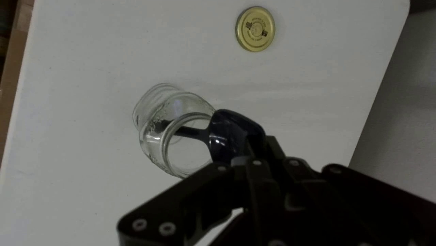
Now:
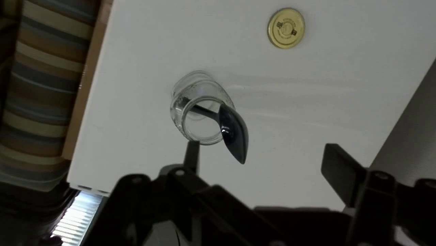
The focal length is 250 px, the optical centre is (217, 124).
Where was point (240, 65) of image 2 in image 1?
[210, 74]
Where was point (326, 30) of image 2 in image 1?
[296, 30]
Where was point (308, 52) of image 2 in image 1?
[281, 54]
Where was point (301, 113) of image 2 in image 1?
[279, 121]
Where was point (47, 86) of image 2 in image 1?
out of view
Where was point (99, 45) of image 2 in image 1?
[19, 62]
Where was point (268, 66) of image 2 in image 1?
[240, 72]
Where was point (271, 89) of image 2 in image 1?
[246, 98]
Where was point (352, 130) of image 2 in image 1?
[329, 133]
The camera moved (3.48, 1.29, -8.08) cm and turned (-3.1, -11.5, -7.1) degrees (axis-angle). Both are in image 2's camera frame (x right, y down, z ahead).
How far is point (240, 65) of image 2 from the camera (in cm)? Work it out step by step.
Match in image 1: (210, 74)
Lens distortion: small
With the camera's turn undone = (210, 74) rotated by (3.1, 11.5, 7.1) degrees = (268, 61)
Disparity in x = 268 − 240 = 28 px
Pixels from centre = 268 − 217 = 51 px
Depth = (focal length × move right − pixels from centre × move ahead) / disparity = (250 × 3.48 − 51 × (-8.08)) / 28 = (870 − (-412.08)) / 28 = 1282.08 / 28 = 45.8 cm
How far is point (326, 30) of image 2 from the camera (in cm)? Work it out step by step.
Match in image 1: (296, 30)
Lens distortion: small
With the camera's turn undone = (296, 30) rotated by (3.1, 11.5, 7.1) degrees = (372, 19)
Disparity in x = 372 − 326 = 46 px
Pixels from centre = 372 − 217 = 155 px
Depth = (focal length × move right − pixels from centre × move ahead) / disparity = (250 × 3.48 − 155 × (-8.08)) / 46 = (870 − (-1252.4)) / 46 = 2122.4 / 46 = 46.1 cm
